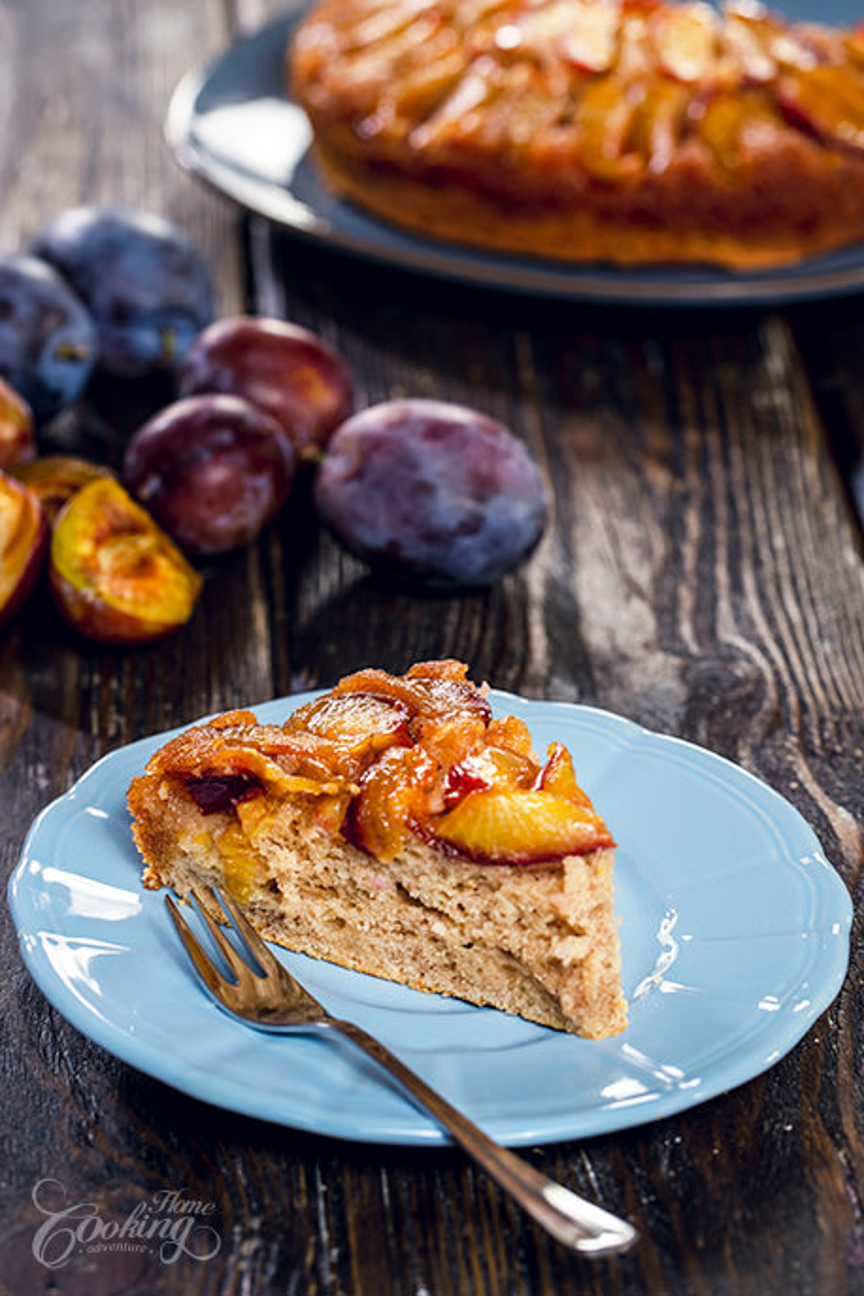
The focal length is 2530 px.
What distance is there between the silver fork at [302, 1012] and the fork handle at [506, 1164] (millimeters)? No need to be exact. 68 mm
